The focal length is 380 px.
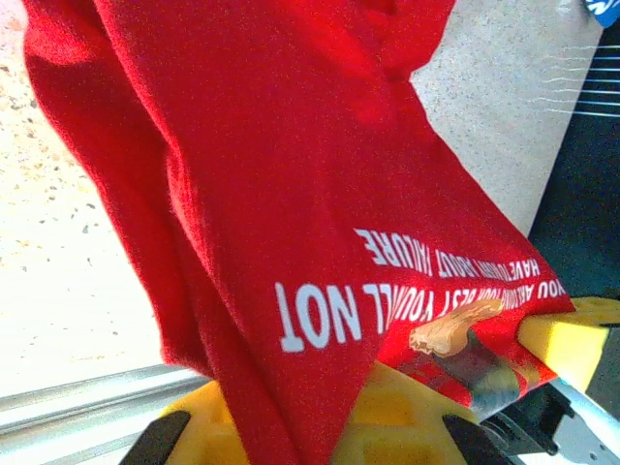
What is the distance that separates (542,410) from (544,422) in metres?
0.011

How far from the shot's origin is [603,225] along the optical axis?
61.3cm

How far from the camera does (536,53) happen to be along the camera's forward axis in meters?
0.448

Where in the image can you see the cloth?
(290, 242)

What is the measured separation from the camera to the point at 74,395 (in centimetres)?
18.6

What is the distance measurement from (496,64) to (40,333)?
0.442m

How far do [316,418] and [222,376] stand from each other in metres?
0.018

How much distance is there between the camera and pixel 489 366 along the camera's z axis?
161 millimetres

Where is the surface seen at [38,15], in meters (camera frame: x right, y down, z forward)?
(-0.093, -0.074, 0.127)

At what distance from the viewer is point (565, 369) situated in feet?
0.629

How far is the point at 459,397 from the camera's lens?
133mm

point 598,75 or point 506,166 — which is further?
point 598,75

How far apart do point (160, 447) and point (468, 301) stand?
0.392ft

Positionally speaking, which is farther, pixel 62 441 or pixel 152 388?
pixel 152 388

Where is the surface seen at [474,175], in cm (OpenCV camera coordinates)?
(18.8, -6.4, 43.0)

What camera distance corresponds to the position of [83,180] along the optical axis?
0.160 meters

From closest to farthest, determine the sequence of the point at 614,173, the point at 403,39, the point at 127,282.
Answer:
1. the point at 127,282
2. the point at 403,39
3. the point at 614,173

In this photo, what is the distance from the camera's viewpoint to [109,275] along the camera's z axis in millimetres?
180
